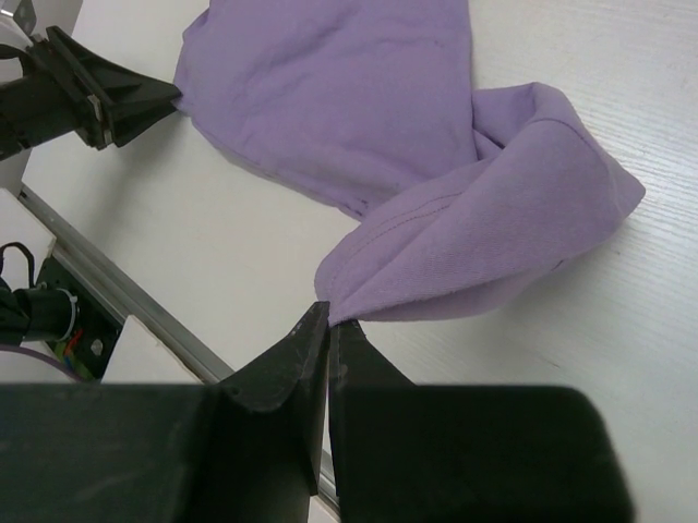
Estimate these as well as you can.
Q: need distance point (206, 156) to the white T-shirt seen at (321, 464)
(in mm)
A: I can't spot any white T-shirt.
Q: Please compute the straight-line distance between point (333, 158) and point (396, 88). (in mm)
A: 75 millimetres
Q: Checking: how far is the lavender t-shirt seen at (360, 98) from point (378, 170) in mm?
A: 71 millimetres
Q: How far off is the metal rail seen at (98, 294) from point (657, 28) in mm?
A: 594 millimetres
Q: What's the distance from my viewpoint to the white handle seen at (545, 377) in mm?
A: I don't see any white handle in this image.
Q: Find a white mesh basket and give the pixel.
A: I can't spot any white mesh basket.
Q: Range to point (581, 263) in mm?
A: 274 millimetres
